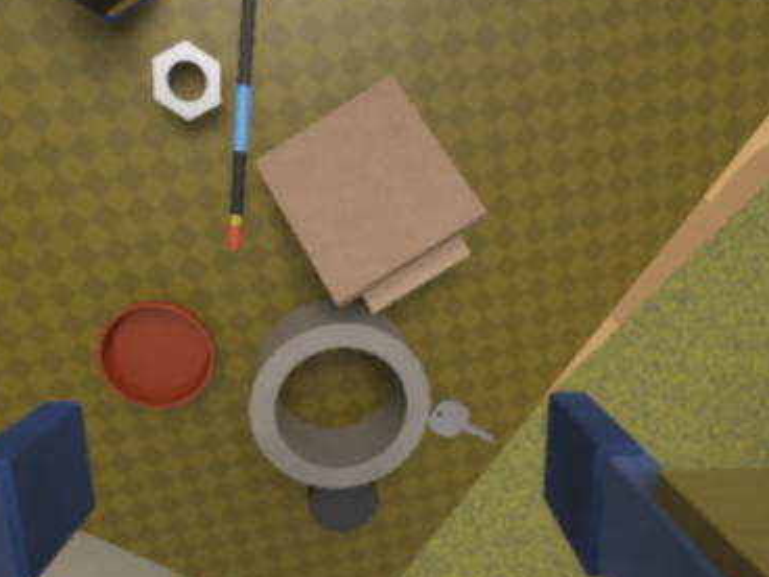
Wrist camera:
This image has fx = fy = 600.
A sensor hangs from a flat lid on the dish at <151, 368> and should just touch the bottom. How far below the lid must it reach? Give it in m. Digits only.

0.013

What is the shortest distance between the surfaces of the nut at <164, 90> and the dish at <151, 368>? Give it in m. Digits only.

0.100

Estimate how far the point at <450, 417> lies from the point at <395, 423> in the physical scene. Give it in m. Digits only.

0.056

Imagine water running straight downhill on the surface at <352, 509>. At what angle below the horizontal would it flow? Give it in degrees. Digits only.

0

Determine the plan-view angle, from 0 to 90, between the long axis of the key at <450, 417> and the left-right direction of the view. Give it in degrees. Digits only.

32

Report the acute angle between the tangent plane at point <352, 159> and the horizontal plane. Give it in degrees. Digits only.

35

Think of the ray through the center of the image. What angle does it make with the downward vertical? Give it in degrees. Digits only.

17

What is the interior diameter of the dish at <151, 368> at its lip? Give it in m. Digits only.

0.061

